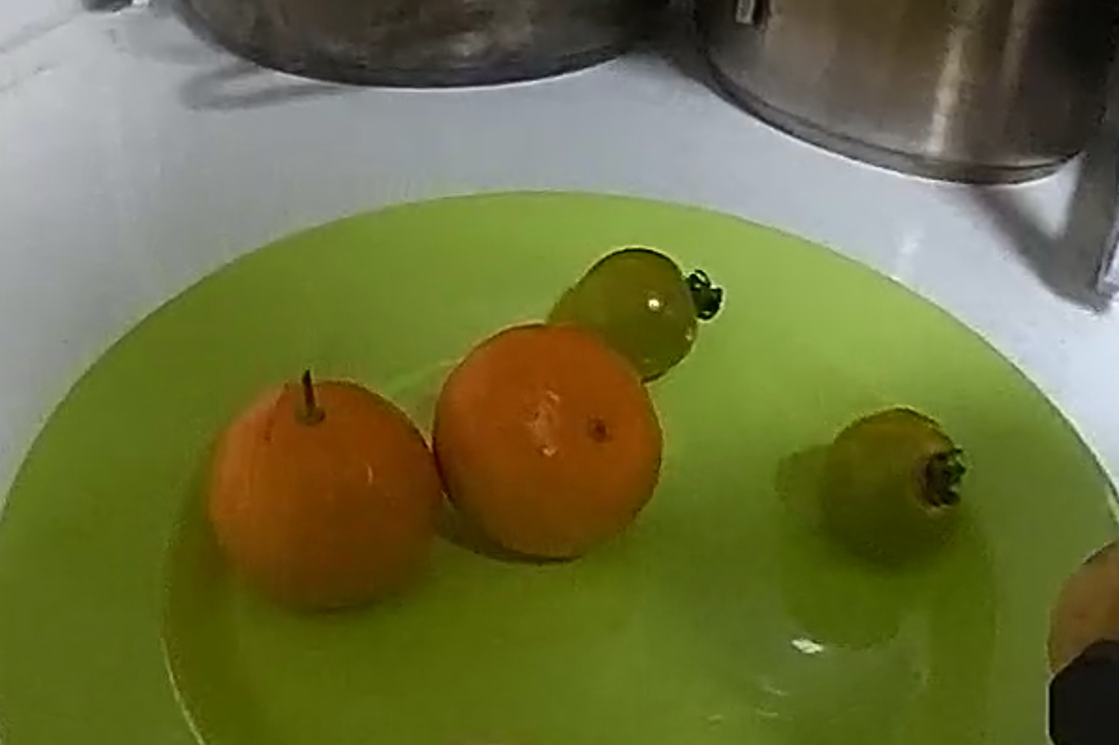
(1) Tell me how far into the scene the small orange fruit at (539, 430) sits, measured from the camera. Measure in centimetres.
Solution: About 20.1 cm.
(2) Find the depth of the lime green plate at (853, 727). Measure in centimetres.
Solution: About 19.6 cm.
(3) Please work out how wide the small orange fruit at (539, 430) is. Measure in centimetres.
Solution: About 4.0 cm.
